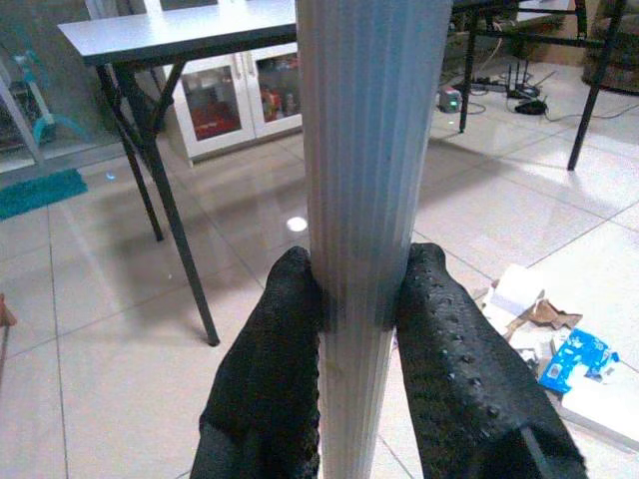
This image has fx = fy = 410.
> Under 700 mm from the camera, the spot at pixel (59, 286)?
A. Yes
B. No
B.
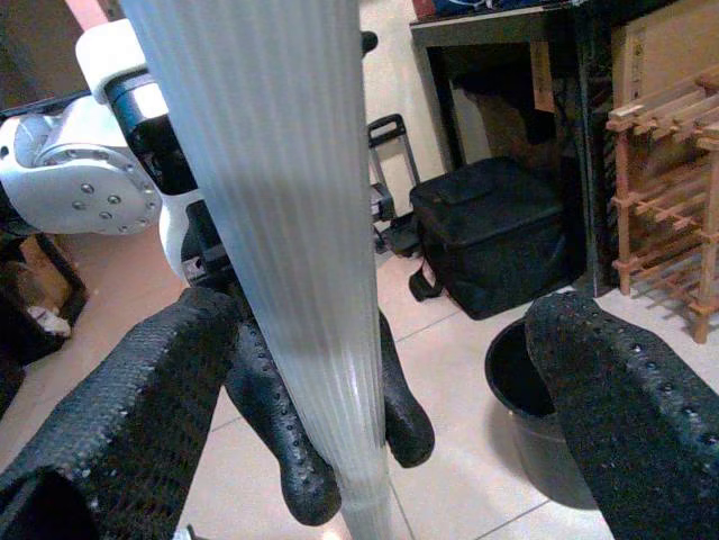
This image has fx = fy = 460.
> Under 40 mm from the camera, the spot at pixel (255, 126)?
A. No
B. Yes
A.
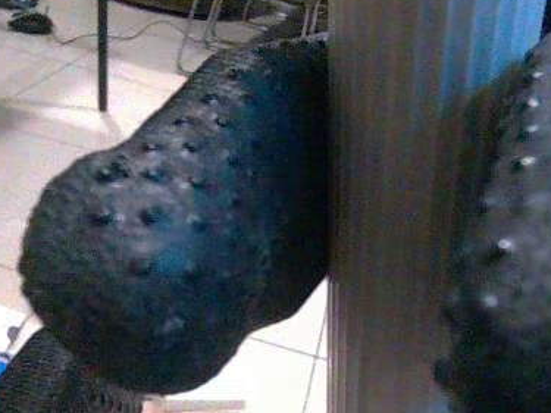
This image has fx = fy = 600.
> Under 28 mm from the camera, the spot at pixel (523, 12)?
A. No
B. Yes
A.
